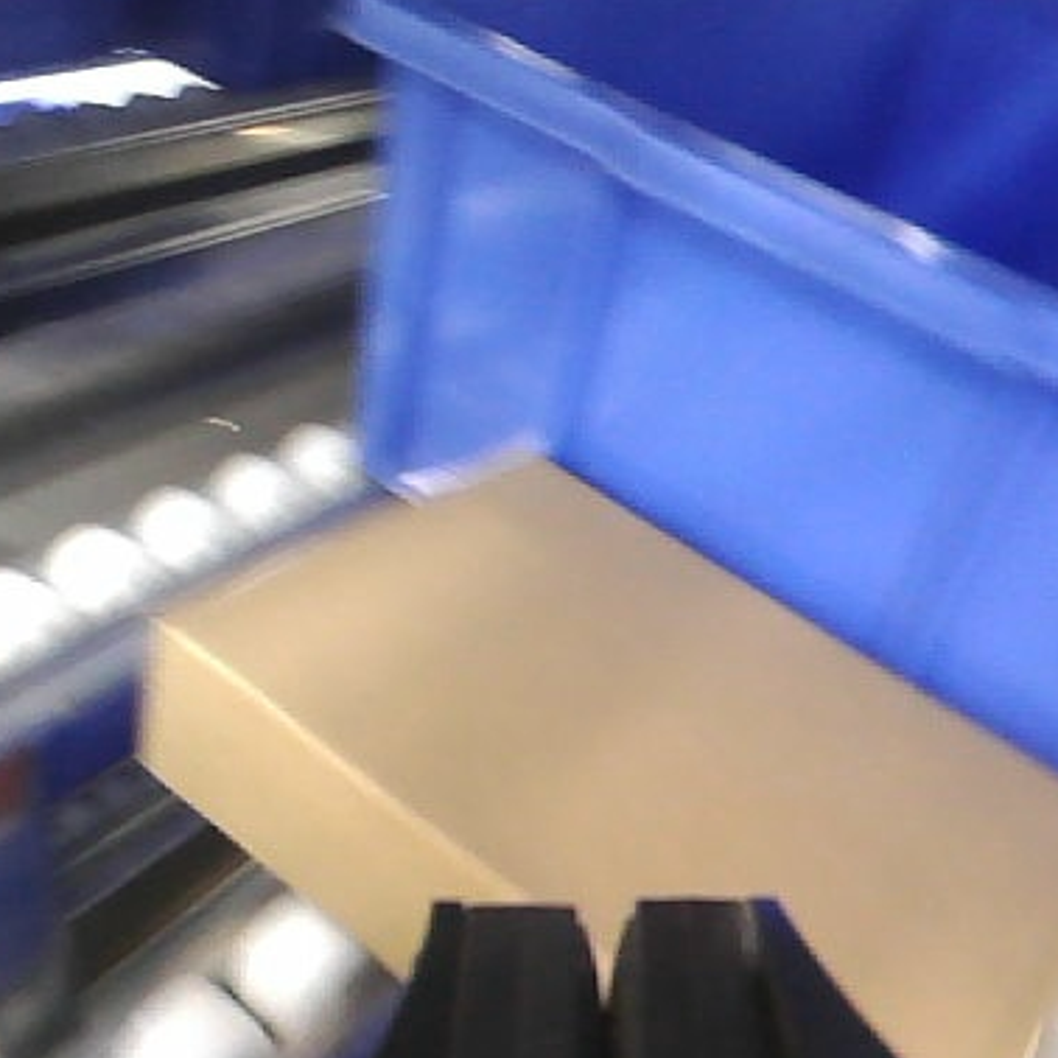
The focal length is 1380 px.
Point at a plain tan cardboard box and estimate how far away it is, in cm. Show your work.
Pixel: (494, 692)
Endpoints: (247, 577), (1027, 1057)
Size in the image = √((1027 − 247)² + (1057 − 577)²) = 916 px
Physical size ≈ 22.5 cm
Distance = focal length × physical size / size in the image = 1380 × 22.5 / 916 = 33.9 cm
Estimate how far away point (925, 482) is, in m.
0.37
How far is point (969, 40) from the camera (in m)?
0.65
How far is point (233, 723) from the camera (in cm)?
33.7
